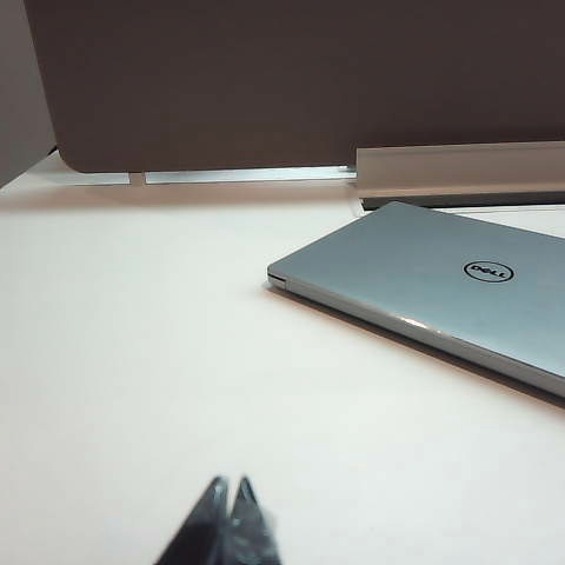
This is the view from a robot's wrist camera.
Q1. Still short of the round logo after the jaws advance 0.2 m straight ahead?
a) Yes
b) No
A1. a

Q2. Is the gripper more to the left than the round logo is?
a) No
b) Yes
A2. b

